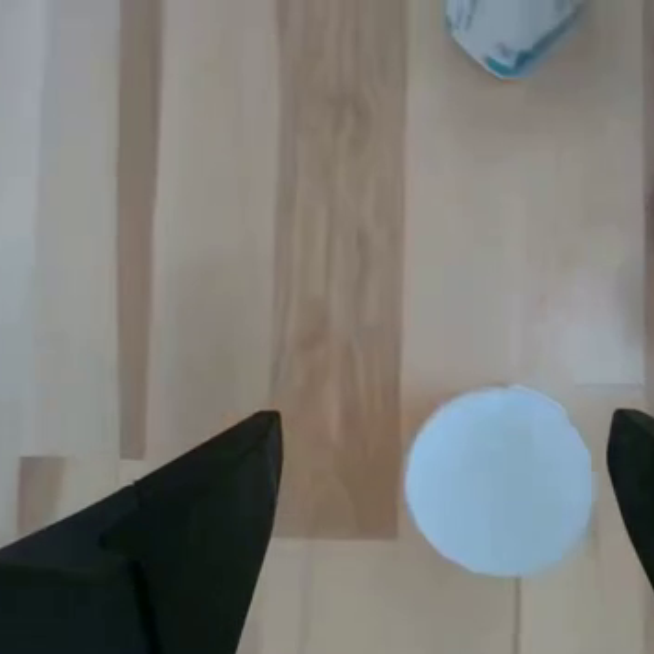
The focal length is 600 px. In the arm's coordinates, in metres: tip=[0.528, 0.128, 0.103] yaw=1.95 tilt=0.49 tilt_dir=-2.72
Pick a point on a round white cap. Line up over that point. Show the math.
Round white cap: at (498, 468)
Spot straight below the gripper: (442, 433)
Error right in the picture ≈ 0.013 m
Error up in the picture ≈ -0.008 m
Picture right, in the arm's axes = (cos(yaw), sin(yaw)) = (cos(1.95), sin(1.95)) = (-0.370, 0.929)
Picture up, in the arm's axes = (-sin(yaw), cos(yaw)) = (-0.929, -0.370)
Move = error right * picture right + error up * picture up = 0.013 * (-0.370, 0.929) + (-0.008) * (-0.929, -0.370) = (0.003, 0.015) m
New position = tip + move = (0.528, 0.128) + (0.003, 0.015) = (0.531, 0.143) m
Length of the move = sqrt(0.003^2 + 0.015^2) = 0.015 m
Lined up already (within 0.02 m)? 0.015 < 0.02, so yes
